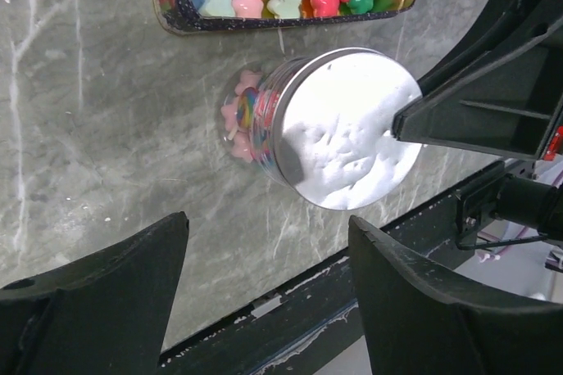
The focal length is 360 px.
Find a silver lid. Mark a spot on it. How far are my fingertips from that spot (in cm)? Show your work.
Where the fingertips would meet: pixel (266, 222), depth ≈ 14.9 cm
Silver lid: pixel (346, 162), depth ≈ 18.0 cm
Forward = object depth − fingertip depth = 18.0 − 14.9 = 3.1 cm
Right of the fingertips ≈ 3.9 cm
Down from the fingertips ≈ -2.7 cm
Total distance = √(forward² + right² + down²) = √(3.1² + 3.9² + (-2.7)²) = 5.7 cm
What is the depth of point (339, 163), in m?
0.18
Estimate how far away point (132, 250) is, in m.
0.10
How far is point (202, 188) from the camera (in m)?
0.25
